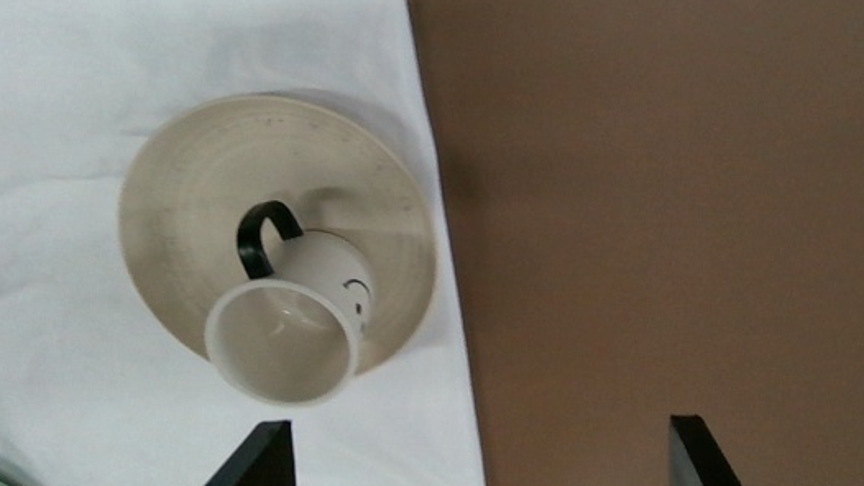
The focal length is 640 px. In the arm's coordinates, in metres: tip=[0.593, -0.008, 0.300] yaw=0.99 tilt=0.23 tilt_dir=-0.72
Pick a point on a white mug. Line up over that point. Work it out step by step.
White mug: at (293, 335)
Spot straight below the gripper: (518, 138)
Gap right in the picture ≈ -0.175 m
Gap up in the picture ≈ -0.149 m
Picture right, in the arm's axes = (cos(yaw), sin(yaw)) = (cos(0.99), sin(0.99)) = (0.549, 0.836)
Picture up, in the arm's axes = (-sin(yaw), cos(yaw)) = (-0.836, 0.549)
Move = gap right · picture right + gap up · picture up = -0.175 · (0.549, 0.836) + (-0.149) · (-0.836, 0.549) = (0.028, -0.228) m
New position = tip + move = (0.593, -0.008) + (0.028, -0.228) = (0.621, -0.236) m
Distance to move = √(0.028² + (-0.228)²) = 0.230 m
Lined up before moving (within 0.02 m)? 0.230 ≥ 0.02, so no
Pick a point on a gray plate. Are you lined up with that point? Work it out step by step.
Gray plate: at (186, 196)
Spot straight below the gripper: (518, 138)
Gap right in the picture ≈ -0.240 m
Gap up in the picture ≈ -0.038 m
Picture right, in the arm's axes = (cos(yaw), sin(yaw)) = (cos(0.99), sin(0.99)) = (0.549, 0.836)
Picture up, in the arm's axes = (-sin(yaw), cos(yaw)) = (-0.836, 0.549)
Move = gap right · picture right + gap up · picture up = -0.240 · (0.549, 0.836) + (-0.038) · (-0.836, 0.549) = (-0.100, -0.222) m
New position = tip + move = (0.593, -0.008) + (-0.100, -0.222) = (0.493, -0.230) m
Distance to move = √((-0.100)² + (-0.222)²) = 0.243 m
Lined up (within 0.02 m)? 0.243 ≥ 0.02, so no
